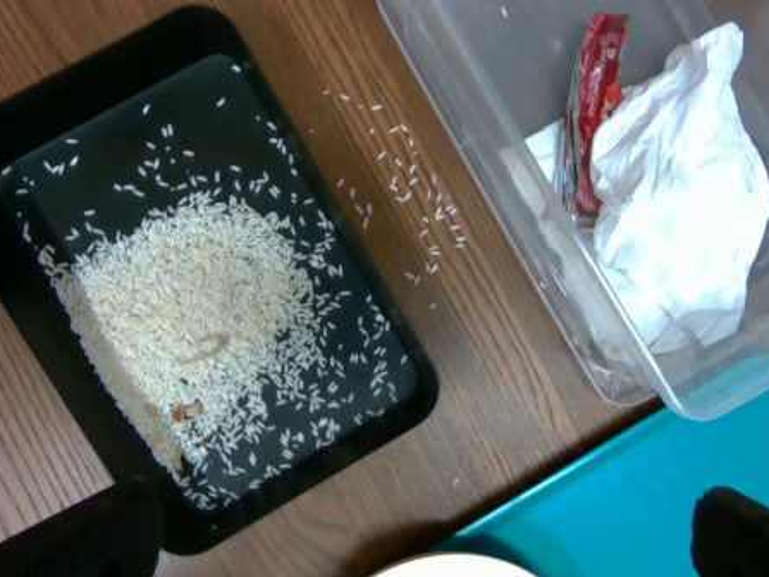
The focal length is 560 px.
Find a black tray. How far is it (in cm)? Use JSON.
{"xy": [162, 66], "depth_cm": 33.8}
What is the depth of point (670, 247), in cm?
33.2
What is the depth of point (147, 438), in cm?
34.2
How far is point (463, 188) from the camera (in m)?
0.362
